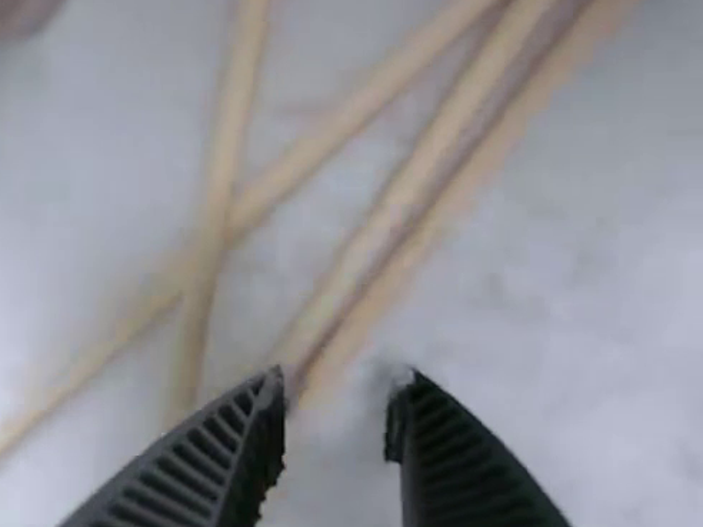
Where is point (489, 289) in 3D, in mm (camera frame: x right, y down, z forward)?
(26, 5, 121)

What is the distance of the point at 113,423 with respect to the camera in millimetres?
147

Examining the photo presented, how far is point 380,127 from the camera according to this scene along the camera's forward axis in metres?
0.116

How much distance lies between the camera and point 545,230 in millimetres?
116

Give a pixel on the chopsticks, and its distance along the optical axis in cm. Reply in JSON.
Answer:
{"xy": [436, 160], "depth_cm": 11.4}

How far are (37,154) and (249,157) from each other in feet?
0.142

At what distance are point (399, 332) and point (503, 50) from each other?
0.055 meters

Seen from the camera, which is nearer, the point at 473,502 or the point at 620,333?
the point at 473,502

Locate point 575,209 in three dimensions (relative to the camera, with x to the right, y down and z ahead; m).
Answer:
(0.039, -0.009, 0.114)

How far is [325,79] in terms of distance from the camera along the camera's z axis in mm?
114

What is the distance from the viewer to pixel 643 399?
12.3cm

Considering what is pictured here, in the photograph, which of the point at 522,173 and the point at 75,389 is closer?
the point at 522,173

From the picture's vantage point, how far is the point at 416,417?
4.52 inches

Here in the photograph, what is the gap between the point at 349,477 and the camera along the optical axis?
13.9cm

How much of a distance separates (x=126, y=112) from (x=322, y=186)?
0.039 metres

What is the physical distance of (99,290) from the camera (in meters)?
0.136

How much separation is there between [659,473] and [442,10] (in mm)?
95

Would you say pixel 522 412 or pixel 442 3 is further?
pixel 522 412
